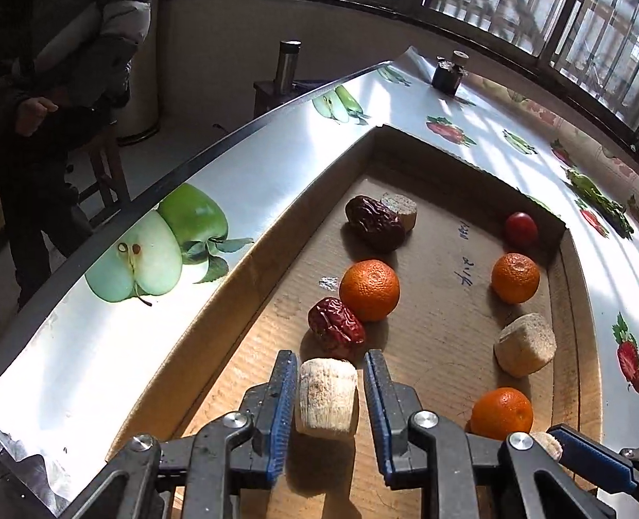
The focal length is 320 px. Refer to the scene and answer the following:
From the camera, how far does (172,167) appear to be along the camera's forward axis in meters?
1.398

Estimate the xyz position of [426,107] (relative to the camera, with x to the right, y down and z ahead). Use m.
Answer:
(0.167, -0.244, 0.441)

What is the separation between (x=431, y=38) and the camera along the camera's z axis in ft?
3.204

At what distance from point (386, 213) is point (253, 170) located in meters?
0.097

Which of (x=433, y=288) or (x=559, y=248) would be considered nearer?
(x=433, y=288)

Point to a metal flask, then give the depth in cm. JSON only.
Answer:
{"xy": [289, 60], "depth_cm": 94.6}

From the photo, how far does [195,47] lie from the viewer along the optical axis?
1.327 m

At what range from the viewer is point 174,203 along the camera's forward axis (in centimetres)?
17.1

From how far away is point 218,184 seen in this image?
7.61 inches

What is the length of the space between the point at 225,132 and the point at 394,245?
5.686 ft

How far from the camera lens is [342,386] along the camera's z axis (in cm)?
11.2

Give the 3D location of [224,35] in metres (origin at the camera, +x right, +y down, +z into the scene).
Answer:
(-0.485, -1.128, 1.248)

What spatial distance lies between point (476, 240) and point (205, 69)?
1720mm

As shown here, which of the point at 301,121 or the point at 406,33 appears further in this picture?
the point at 406,33

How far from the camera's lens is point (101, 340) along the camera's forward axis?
0.396 ft

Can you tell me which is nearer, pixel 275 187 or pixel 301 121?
pixel 275 187

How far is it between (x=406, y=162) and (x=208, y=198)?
172mm

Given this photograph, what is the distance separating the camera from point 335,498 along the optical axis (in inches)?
4.12
